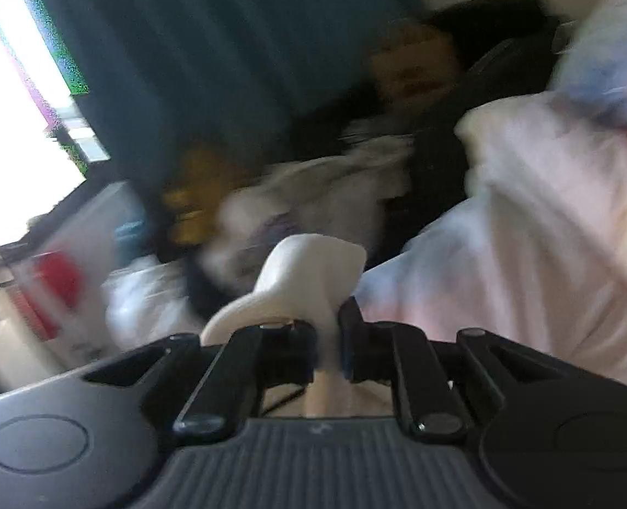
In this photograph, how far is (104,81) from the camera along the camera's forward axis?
1072 millimetres

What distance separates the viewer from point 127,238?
121.9 centimetres

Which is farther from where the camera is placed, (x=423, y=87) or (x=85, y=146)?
(x=85, y=146)

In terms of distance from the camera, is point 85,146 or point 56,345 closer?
point 56,345

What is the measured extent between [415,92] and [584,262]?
3.102ft

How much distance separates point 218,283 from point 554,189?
0.758m

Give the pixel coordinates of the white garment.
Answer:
[311, 270]

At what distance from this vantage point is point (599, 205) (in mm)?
371

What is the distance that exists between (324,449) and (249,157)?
4.411ft

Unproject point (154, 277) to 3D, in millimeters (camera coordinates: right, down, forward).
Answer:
(-448, 70, 1087)

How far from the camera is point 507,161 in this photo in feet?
1.686

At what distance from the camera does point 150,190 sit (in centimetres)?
120.1

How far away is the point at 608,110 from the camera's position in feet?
1.476

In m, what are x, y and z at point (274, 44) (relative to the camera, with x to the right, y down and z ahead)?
(-0.136, -0.695, 1.221)

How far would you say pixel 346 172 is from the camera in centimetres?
101.2

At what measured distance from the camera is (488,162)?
1.831 ft

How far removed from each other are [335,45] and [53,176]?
122.6 cm

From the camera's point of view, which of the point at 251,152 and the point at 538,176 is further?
the point at 251,152
